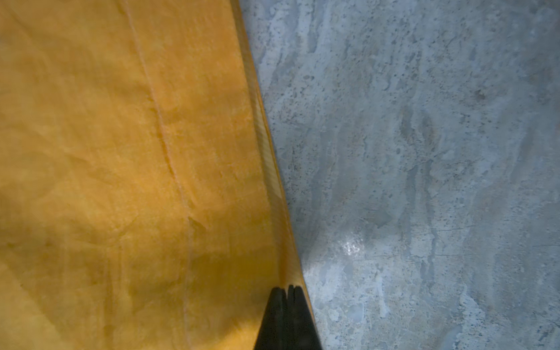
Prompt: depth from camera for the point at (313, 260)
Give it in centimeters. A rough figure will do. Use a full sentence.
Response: The range from the camera to the point at (313, 260) is 13 centimeters.

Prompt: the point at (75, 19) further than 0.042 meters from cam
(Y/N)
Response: Y.

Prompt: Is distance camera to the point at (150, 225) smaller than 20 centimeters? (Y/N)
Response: Y.

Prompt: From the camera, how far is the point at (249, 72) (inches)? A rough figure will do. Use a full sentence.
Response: Seen from the camera, the point at (249, 72) lies at a depth of 4 inches.

